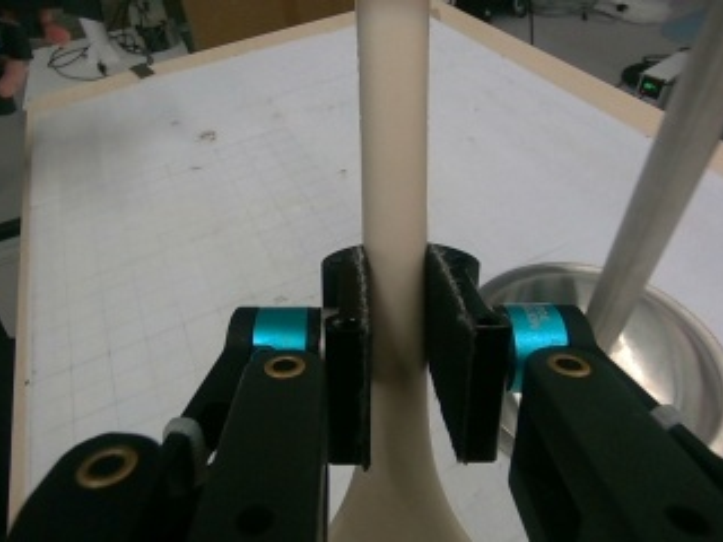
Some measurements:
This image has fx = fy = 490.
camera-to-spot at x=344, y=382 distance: 0.08 metres
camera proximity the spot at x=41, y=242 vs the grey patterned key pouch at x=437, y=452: no grey patterned key pouch in this image
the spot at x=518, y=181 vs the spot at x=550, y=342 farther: the spot at x=518, y=181
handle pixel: x=394, y=136
